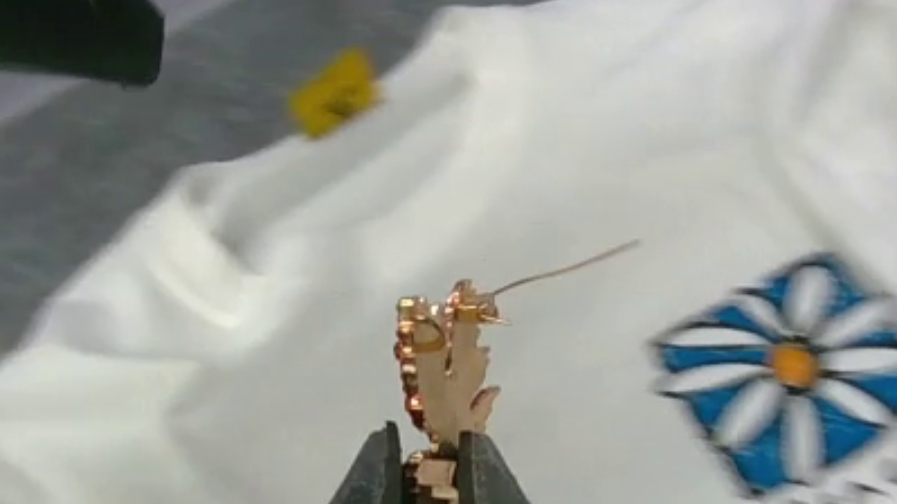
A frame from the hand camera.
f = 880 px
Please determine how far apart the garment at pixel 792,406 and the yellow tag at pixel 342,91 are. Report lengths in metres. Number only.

0.216

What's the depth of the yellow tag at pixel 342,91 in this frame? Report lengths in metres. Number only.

0.368

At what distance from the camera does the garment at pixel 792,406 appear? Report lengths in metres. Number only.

0.287

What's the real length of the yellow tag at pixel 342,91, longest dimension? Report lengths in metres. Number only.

0.038

